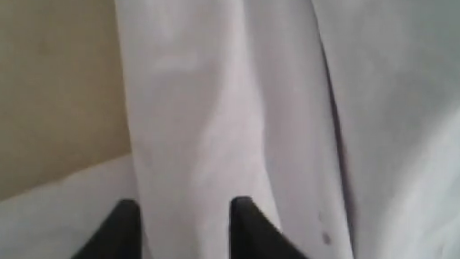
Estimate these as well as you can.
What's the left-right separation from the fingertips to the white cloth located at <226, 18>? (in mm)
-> right 18mm
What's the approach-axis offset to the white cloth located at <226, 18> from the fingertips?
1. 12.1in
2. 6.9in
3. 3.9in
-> 3
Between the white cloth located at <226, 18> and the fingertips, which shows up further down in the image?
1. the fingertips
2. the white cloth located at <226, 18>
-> 1
